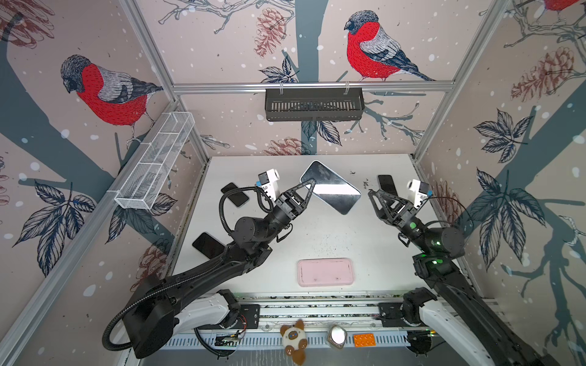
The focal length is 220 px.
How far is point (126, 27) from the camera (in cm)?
75.4
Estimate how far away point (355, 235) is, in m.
0.943
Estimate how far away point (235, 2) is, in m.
0.775
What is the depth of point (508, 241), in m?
0.715
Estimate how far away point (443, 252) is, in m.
0.511
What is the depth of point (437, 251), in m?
0.530
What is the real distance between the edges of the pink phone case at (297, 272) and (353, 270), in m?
0.205
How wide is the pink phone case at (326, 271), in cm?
9.3
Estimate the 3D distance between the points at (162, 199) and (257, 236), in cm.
63.0
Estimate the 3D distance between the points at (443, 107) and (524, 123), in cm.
41.4
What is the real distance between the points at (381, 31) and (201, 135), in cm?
96.2
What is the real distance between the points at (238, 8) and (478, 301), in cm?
110.2
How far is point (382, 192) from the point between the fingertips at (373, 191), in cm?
4.0
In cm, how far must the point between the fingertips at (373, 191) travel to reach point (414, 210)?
10.9
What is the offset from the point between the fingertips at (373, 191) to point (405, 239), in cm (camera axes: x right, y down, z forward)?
8.0, 12.8, -1.5
